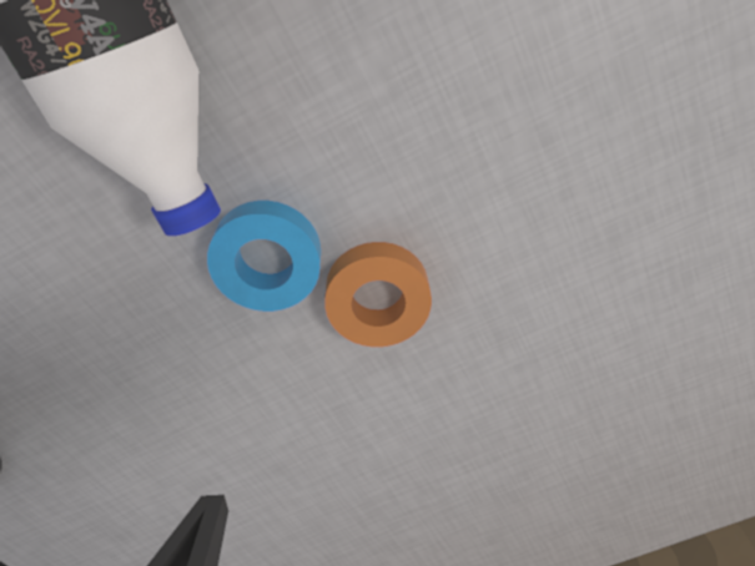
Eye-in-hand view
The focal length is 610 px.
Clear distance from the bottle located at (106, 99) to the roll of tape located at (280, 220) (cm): 1.2cm
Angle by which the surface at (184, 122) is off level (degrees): 66°
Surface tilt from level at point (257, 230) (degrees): 0°
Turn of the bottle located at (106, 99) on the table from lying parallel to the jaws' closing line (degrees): 74°
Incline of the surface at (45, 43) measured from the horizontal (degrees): 7°
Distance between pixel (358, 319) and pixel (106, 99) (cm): 17.7cm
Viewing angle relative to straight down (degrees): 30°
